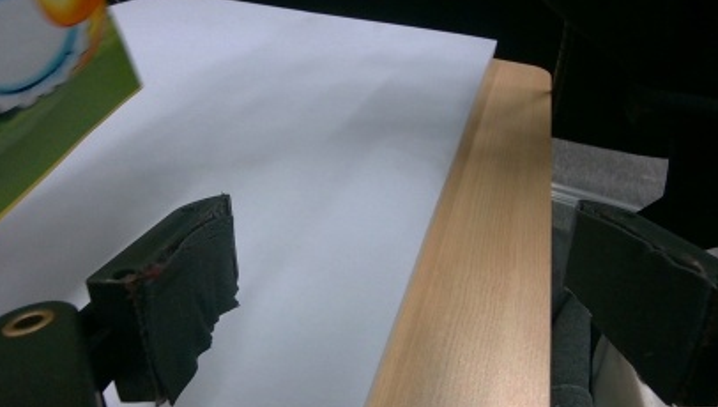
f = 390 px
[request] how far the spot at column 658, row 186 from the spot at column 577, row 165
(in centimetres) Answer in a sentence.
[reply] The direct distance between the spot at column 658, row 186 and the spot at column 577, row 165 works out to 27.1 cm.
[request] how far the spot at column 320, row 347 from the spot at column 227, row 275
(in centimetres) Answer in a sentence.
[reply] The direct distance between the spot at column 320, row 347 and the spot at column 227, row 275 works out to 8.7 cm.
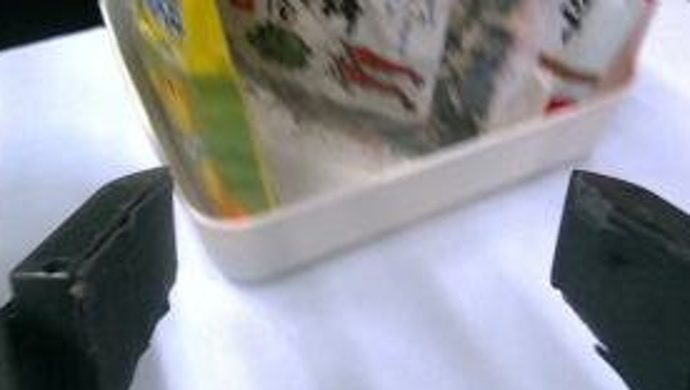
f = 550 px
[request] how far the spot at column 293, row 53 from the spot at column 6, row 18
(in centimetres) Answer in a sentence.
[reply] The direct distance between the spot at column 293, row 53 and the spot at column 6, row 18 works out to 115.3 cm.
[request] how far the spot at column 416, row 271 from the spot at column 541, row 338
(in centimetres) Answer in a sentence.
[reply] The direct distance between the spot at column 416, row 271 and the spot at column 541, row 338 works out to 5.7 cm.
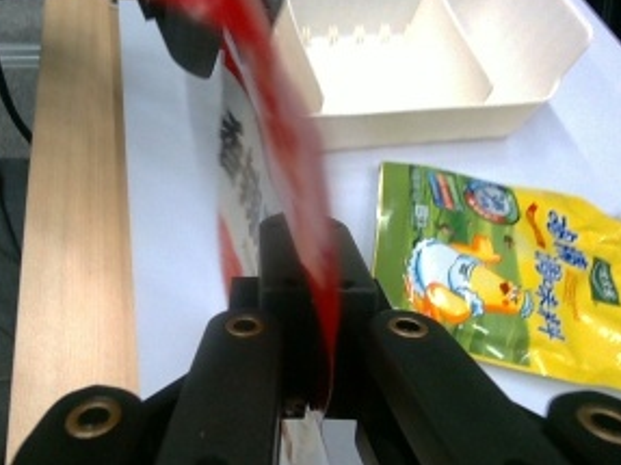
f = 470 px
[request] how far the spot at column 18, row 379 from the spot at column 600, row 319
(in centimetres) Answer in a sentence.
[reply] The direct distance between the spot at column 18, row 379 and the spot at column 600, row 319 works out to 36.3 cm.
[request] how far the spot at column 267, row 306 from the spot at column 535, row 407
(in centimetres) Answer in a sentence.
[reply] The direct distance between the spot at column 267, row 306 and the spot at column 535, row 407 works out to 27.5 cm.
